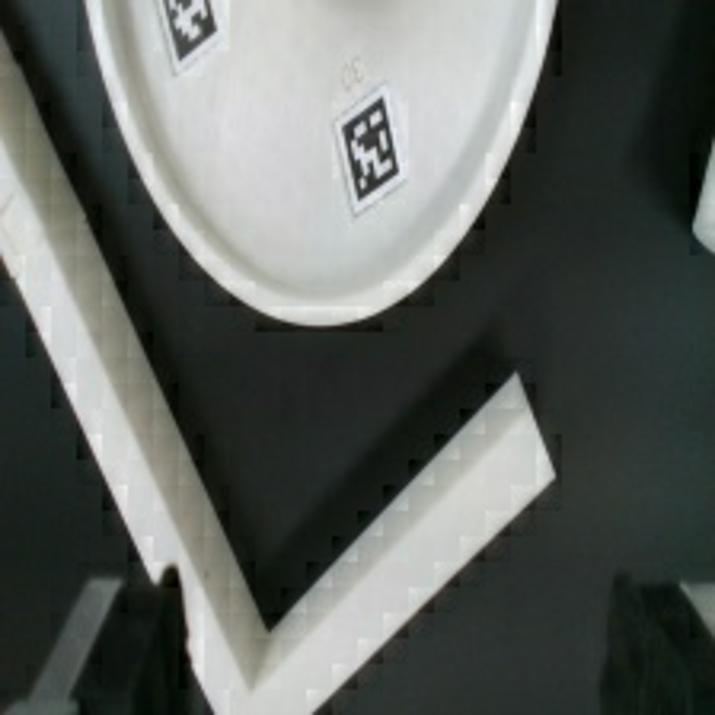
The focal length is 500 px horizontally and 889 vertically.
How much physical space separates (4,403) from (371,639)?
0.207 m

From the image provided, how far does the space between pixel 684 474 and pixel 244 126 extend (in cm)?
22.3

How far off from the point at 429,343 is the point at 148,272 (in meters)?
0.139

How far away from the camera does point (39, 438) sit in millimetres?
269

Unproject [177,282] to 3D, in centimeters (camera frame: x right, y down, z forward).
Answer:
(-9.1, -1.9, 24.9)

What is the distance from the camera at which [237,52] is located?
8.94 inches

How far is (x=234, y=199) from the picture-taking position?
0.237m

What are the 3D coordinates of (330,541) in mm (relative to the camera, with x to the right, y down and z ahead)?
(-17, 55, 259)

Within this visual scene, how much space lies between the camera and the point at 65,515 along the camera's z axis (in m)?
0.275

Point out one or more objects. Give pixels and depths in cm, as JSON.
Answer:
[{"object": "disc", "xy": [304, 145], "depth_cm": 22.9}]

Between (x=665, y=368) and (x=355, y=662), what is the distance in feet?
0.527

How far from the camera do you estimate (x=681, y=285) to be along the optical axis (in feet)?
0.733

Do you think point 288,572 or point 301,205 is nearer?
point 301,205

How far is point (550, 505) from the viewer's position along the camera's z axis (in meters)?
0.245

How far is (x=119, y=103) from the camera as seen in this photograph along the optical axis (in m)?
0.227

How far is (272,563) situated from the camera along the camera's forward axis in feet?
0.868

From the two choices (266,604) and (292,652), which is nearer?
(292,652)

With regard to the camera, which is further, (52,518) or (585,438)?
(52,518)
